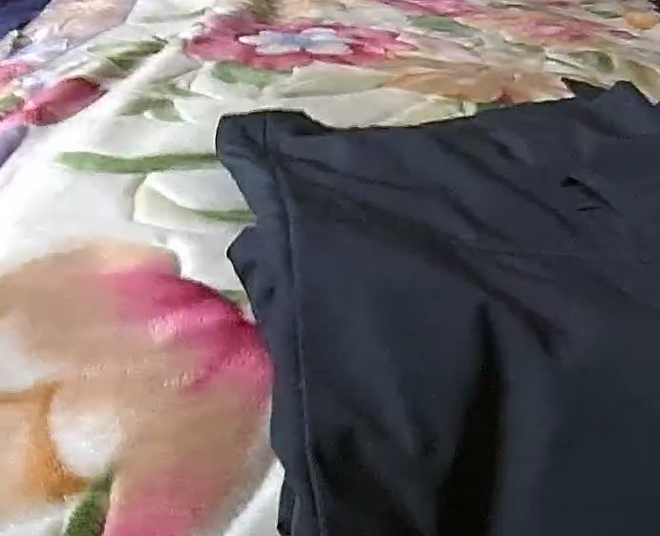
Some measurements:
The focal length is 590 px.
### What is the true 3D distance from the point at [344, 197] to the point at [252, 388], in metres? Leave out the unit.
0.072

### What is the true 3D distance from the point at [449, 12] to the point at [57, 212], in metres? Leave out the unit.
0.602

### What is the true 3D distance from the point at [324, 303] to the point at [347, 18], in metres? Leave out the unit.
0.540

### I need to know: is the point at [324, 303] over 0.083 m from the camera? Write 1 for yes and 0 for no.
1

